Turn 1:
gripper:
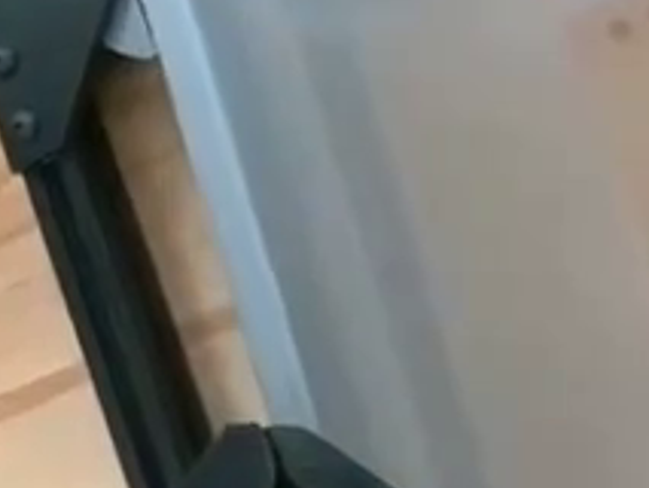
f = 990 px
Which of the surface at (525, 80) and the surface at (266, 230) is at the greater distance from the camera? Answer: the surface at (525, 80)
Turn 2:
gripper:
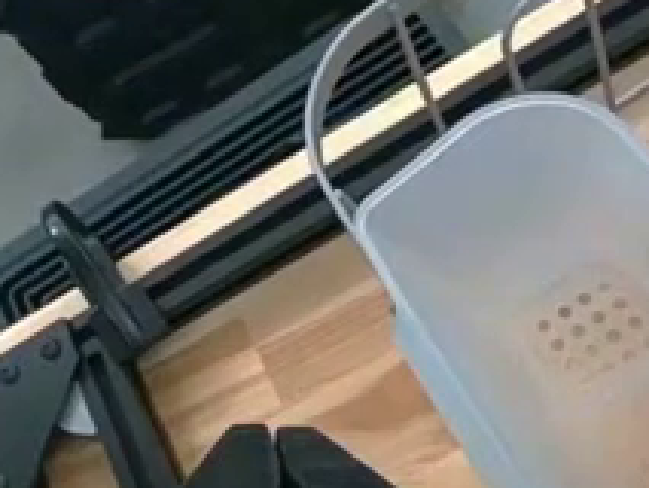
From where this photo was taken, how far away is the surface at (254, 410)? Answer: 37.9 centimetres
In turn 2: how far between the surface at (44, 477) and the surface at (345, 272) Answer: 14.5 centimetres
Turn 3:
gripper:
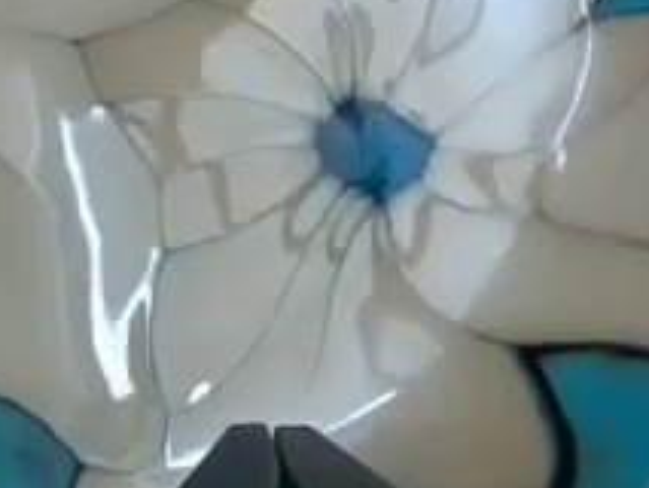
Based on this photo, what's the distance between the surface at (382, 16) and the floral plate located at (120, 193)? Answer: 4.4 centimetres
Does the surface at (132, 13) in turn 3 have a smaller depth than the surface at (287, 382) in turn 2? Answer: yes
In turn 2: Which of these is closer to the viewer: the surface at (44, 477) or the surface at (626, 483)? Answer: the surface at (626, 483)
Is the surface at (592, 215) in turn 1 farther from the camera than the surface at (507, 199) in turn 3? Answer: yes
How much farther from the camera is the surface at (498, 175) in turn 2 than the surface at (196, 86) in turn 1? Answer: 11.5 centimetres
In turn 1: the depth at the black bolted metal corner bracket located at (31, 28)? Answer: 25.8 centimetres
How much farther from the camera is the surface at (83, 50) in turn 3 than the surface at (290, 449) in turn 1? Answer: 5.0 centimetres
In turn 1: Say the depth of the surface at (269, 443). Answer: 9.8 centimetres
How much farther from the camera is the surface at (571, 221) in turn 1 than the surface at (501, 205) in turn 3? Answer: 9.7 centimetres
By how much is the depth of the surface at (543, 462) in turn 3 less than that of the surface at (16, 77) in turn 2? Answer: 145.8 centimetres
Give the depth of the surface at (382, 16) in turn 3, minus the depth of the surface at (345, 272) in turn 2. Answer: -24.8 centimetres
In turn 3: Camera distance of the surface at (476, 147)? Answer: 13.2 centimetres
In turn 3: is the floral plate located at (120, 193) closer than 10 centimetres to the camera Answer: no
